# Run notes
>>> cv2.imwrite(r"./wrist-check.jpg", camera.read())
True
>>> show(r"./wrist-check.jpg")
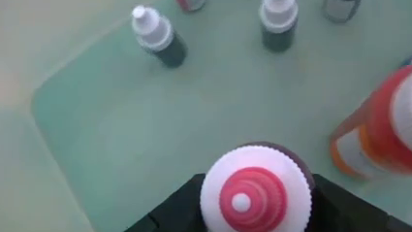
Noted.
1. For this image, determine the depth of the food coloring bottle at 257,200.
0.073 meters
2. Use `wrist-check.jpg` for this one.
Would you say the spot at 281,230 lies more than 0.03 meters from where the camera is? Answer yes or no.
yes
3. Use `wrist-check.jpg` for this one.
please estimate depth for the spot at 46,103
0.211 meters
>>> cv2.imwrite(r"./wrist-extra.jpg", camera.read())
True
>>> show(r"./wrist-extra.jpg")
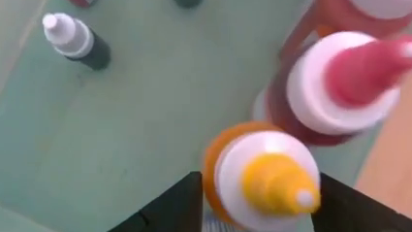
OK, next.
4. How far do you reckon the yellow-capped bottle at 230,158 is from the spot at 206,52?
0.115 meters
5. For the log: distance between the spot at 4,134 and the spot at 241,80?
0.136 meters
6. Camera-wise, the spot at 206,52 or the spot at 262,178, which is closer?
the spot at 262,178
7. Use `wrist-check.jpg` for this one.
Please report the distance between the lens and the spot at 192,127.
0.188 meters
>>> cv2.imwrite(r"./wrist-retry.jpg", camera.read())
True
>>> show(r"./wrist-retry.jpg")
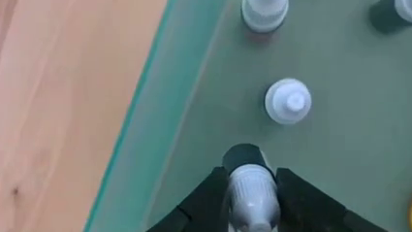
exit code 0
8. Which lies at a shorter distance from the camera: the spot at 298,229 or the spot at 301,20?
the spot at 298,229
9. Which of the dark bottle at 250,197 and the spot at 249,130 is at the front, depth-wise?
the dark bottle at 250,197
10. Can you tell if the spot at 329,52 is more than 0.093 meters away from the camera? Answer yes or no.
yes
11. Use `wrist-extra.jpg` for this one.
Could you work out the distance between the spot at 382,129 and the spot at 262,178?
0.138 meters
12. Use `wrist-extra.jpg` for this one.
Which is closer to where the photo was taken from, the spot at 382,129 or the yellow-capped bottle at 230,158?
the yellow-capped bottle at 230,158
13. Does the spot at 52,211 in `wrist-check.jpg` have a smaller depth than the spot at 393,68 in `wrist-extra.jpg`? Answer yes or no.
no
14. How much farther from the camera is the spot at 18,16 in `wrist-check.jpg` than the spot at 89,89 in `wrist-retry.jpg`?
0.069 meters
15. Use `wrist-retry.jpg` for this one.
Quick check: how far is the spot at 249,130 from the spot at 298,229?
0.082 meters
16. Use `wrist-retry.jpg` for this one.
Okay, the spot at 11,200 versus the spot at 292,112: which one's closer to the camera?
the spot at 292,112
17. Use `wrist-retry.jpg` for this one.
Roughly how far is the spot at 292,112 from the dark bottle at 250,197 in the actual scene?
0.041 meters
